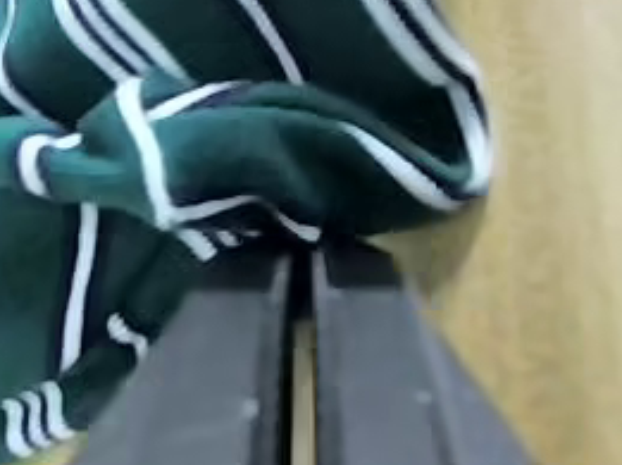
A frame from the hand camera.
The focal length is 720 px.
> distance camera the point at x=330, y=404
approximately 6.7 cm
> Nearer to camera: the point at x=179, y=58, or the point at x=456, y=461?
the point at x=456, y=461
> How far off is the point at x=311, y=63 from whoever took this picture?
approximately 9.6 cm
